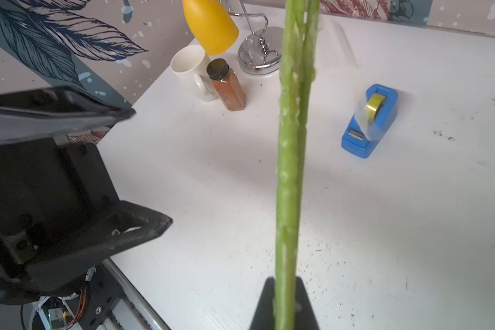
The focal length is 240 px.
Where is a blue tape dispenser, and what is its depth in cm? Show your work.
Location: (381, 107)
Endpoints: (354, 154), (389, 88)
Apparent span = sqrt((389 - 354)**2 + (154 - 88)**2) = 75 px
Actual span ~ 12.5 cm
Depth = focal length * actual span / apparent span = 240 * 12.5 / 75 = 40.0 cm
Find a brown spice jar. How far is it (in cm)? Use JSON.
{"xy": [224, 80], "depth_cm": 47.3}
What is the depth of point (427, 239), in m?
0.338
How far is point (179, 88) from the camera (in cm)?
63.8
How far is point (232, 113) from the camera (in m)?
0.546
